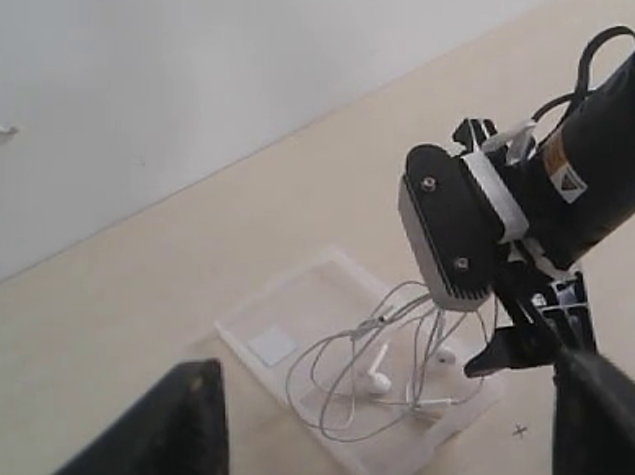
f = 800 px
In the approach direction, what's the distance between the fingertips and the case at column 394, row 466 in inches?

11.8in

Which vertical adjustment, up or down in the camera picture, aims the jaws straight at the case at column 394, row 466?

Down

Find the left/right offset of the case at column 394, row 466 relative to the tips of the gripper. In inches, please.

0.3in right

